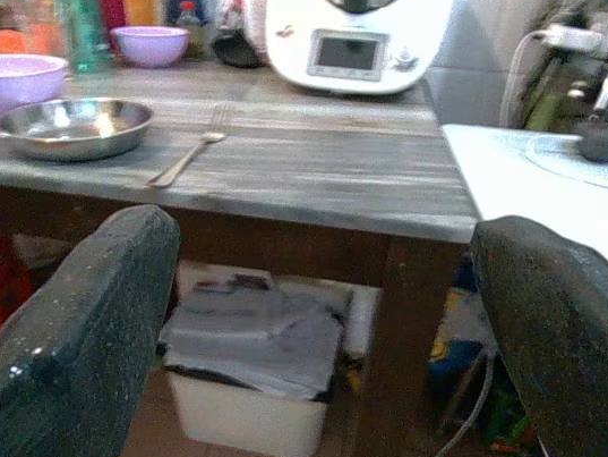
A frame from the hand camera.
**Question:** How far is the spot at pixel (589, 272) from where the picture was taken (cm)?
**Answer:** 7

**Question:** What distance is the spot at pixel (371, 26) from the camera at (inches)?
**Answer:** 27

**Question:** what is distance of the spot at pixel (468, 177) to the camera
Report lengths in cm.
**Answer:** 46

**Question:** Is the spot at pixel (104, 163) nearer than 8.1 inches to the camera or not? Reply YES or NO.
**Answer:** NO.

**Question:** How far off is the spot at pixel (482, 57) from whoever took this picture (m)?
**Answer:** 0.92

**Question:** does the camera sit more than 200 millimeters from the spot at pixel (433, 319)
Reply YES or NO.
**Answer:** YES.

